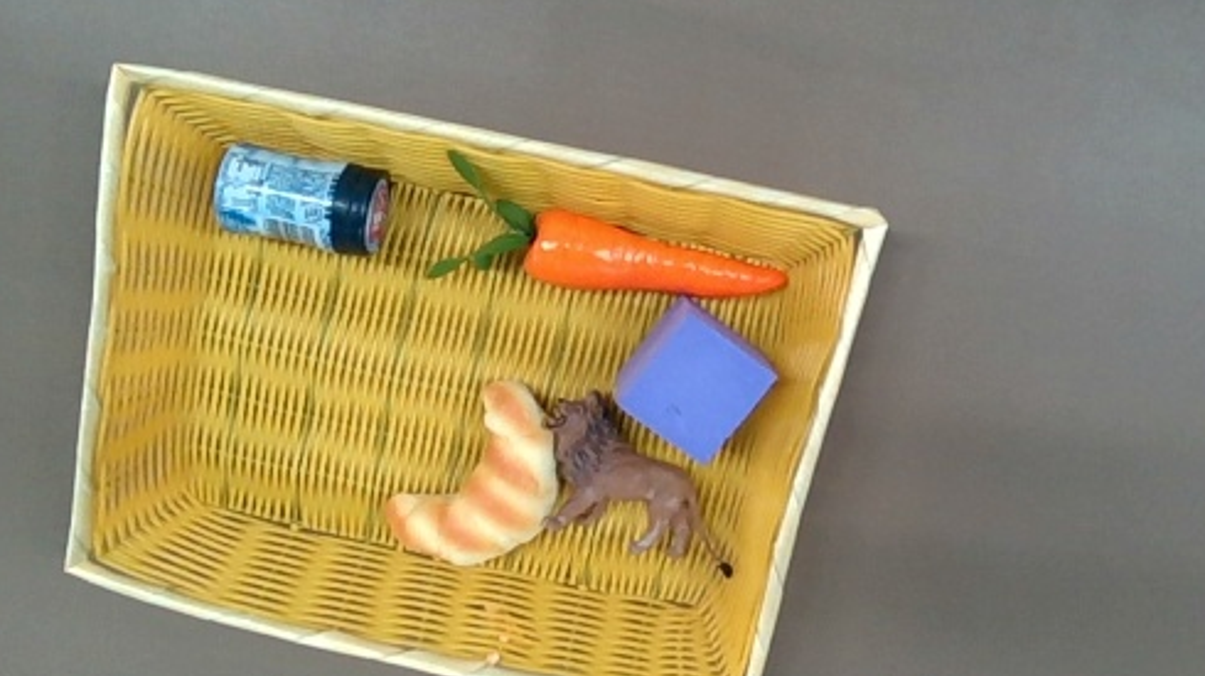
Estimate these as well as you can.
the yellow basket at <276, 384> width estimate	0.386 meters
